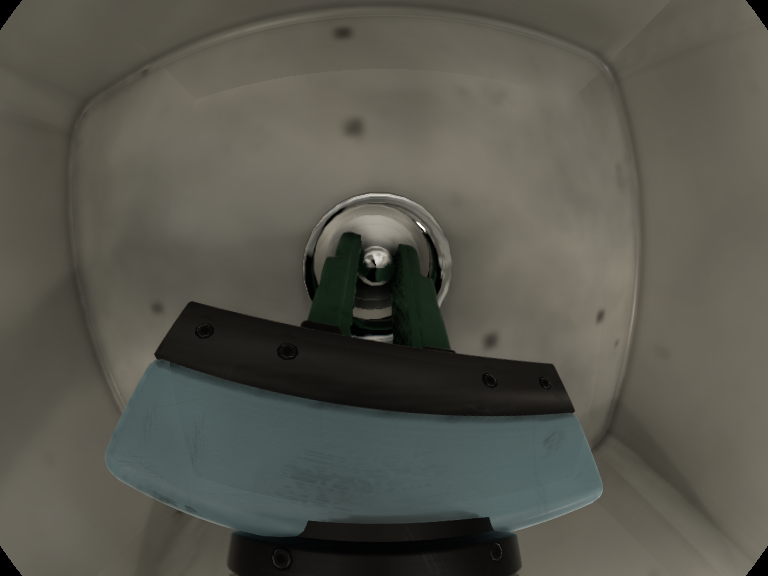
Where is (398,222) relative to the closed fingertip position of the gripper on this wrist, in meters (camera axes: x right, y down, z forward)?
(0.013, -0.018, 0.002)

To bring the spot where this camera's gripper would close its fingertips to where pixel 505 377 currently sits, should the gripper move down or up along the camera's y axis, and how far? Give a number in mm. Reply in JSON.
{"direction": "down", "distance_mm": 43}

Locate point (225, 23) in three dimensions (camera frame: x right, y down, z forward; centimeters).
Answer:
(-10.8, -18.1, 10.6)

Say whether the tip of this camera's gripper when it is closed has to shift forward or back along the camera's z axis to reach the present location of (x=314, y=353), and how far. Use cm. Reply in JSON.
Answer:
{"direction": "back", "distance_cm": 9.2}

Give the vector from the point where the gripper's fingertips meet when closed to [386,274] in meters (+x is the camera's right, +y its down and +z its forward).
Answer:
(0.006, 0.012, -0.013)

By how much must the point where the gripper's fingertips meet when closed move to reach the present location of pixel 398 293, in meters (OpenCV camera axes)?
(0.011, 0.021, -0.028)

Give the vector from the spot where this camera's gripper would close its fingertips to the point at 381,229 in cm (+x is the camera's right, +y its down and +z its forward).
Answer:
(0.3, -1.4, 0.1)

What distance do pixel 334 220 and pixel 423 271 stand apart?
0.194 feet

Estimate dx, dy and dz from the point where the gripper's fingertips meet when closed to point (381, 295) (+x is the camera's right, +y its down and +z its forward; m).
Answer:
(0.003, 0.023, 0.009)

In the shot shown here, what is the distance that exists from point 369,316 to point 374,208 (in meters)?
0.06

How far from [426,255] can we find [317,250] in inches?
2.47

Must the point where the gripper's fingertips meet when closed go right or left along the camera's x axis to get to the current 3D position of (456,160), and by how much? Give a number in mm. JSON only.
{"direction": "right", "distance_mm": 49}

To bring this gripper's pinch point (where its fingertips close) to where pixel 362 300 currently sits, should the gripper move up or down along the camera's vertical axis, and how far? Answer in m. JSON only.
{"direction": "down", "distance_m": 0.026}

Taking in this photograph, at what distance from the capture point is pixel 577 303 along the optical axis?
0.623 ft

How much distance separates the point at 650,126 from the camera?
137 mm

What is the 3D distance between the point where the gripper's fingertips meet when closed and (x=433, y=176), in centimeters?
6.0

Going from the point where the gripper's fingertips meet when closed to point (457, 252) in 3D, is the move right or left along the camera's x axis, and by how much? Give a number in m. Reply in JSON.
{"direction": "right", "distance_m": 0.050}

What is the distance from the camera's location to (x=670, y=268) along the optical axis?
6.10 inches

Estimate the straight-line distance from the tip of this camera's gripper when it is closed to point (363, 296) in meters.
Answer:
0.03

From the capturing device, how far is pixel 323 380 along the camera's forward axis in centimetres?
5.5
